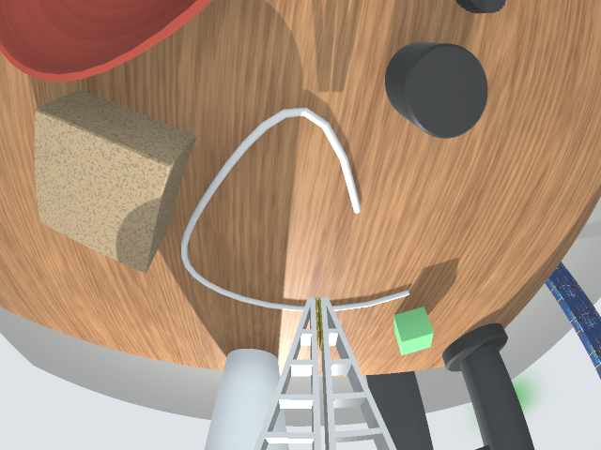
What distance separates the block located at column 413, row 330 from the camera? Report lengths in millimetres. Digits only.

207

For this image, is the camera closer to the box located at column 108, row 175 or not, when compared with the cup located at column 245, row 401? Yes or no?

yes

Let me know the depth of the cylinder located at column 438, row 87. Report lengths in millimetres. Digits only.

91

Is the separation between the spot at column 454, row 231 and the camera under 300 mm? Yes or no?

yes

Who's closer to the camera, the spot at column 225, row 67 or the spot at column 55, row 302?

spot at column 225, row 67

